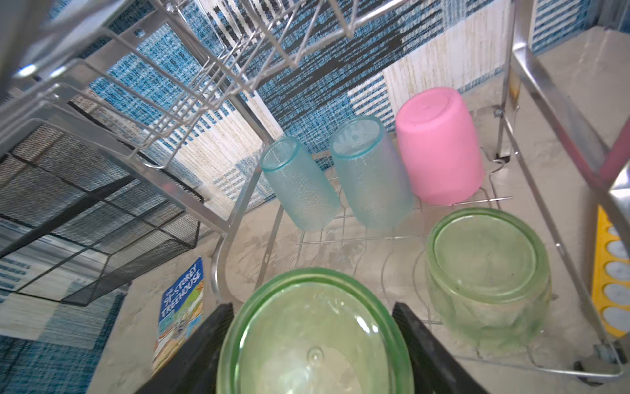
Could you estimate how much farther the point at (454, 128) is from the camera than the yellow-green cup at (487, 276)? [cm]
The point at (454, 128) is 6.8 centimeters farther back.

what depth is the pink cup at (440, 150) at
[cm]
About 21.0 centimeters.

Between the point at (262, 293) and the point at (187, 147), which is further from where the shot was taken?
The point at (187, 147), it's more distant.

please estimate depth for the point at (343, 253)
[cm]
The camera is 34.8 centimeters from the point at (343, 253).

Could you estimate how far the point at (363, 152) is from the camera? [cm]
20.9 centimeters from the camera.

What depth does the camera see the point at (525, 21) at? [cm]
It's 19.4 centimeters away.

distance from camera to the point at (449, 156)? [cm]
Depth: 21.3 centimeters.

